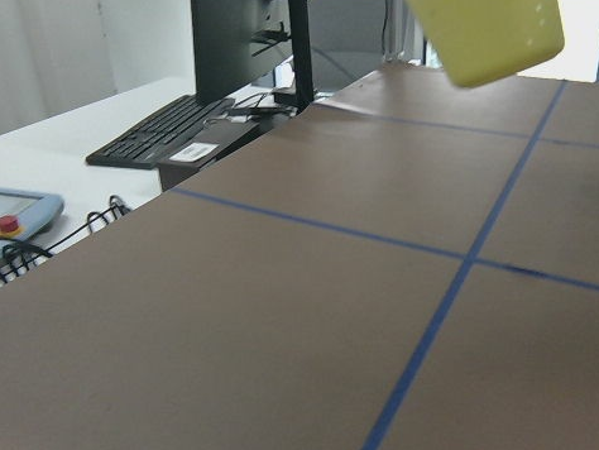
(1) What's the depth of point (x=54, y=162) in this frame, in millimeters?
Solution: 1155 mm
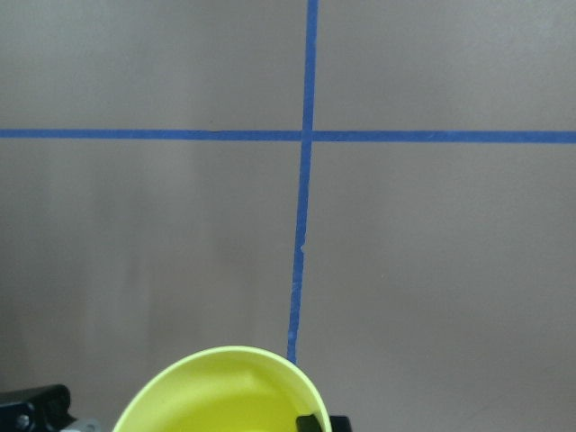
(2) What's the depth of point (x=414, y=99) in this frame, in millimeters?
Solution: 362 mm
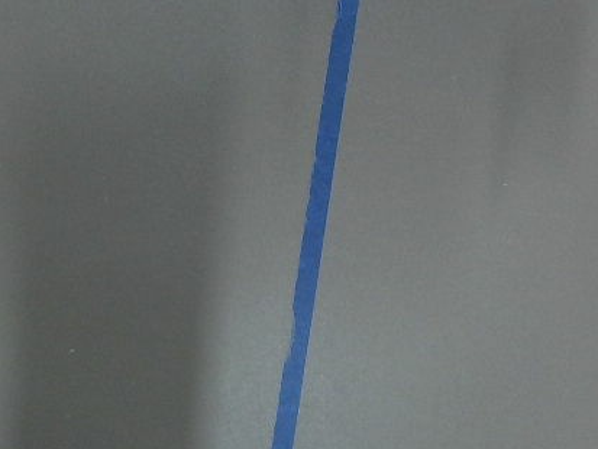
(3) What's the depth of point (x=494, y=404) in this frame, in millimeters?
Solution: 323 mm
